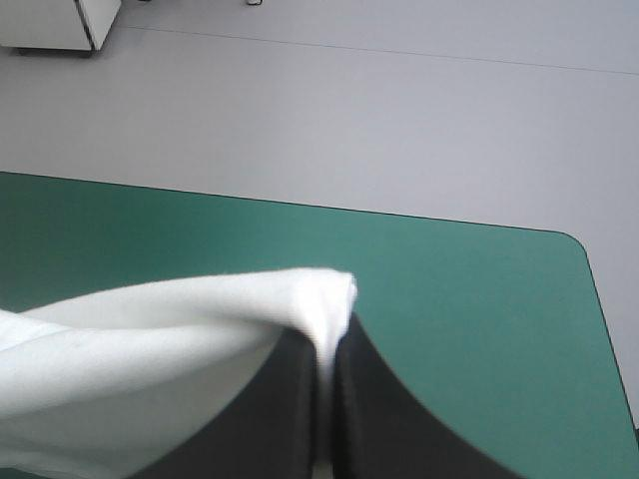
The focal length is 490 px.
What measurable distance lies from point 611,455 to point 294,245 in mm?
401

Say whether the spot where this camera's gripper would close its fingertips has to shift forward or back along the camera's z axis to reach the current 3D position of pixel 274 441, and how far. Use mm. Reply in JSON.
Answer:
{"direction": "back", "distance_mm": 55}

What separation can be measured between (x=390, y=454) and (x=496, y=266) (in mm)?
604

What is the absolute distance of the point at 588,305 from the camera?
0.597m

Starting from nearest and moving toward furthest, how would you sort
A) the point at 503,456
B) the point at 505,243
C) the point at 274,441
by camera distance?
1. the point at 274,441
2. the point at 503,456
3. the point at 505,243

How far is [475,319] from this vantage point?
58.0cm

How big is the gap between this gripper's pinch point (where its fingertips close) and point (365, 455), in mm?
58

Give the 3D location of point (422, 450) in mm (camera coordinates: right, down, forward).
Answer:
(14, 31, 66)

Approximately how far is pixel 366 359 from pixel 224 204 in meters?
0.572

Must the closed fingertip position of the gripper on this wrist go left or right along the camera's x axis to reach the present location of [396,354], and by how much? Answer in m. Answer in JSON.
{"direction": "right", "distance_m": 0.085}

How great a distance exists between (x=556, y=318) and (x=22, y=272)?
62.0 cm

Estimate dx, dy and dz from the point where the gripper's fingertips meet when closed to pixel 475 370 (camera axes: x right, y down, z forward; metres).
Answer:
(0.170, 0.136, 0.419)

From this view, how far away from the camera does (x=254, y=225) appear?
2.080 ft

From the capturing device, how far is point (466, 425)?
50.5 cm

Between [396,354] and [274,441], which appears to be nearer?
[274,441]

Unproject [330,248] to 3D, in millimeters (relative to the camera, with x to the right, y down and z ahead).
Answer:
(16, 42, 628)

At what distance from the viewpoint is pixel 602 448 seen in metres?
0.497

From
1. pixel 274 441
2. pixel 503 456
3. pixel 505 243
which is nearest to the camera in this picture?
pixel 274 441

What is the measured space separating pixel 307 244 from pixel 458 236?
0.665ft

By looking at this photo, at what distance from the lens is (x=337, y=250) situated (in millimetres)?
627

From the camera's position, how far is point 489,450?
1.604 ft

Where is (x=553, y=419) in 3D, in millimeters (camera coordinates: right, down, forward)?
(242, 209, 512)

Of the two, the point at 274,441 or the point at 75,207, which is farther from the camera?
the point at 75,207

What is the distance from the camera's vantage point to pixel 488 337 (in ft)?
1.861

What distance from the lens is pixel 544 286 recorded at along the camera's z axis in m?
0.612

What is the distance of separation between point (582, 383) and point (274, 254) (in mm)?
373
